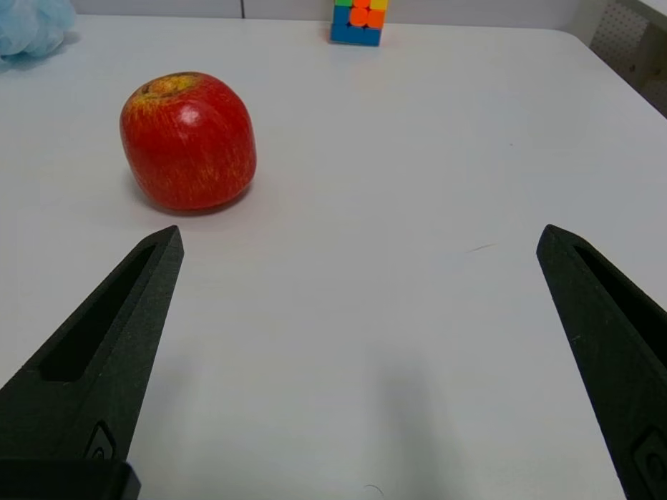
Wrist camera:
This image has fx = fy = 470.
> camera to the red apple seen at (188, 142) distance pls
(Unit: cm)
24.9 centimeters.
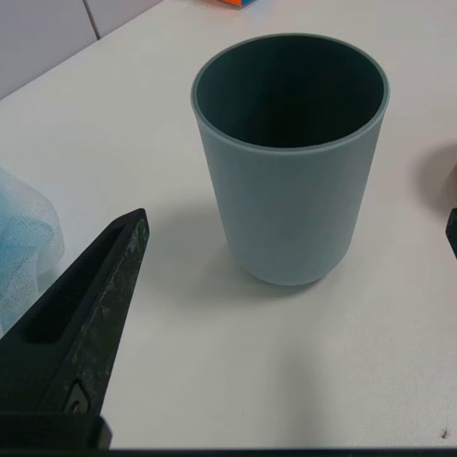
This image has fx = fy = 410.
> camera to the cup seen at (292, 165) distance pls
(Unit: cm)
13.0 centimeters.
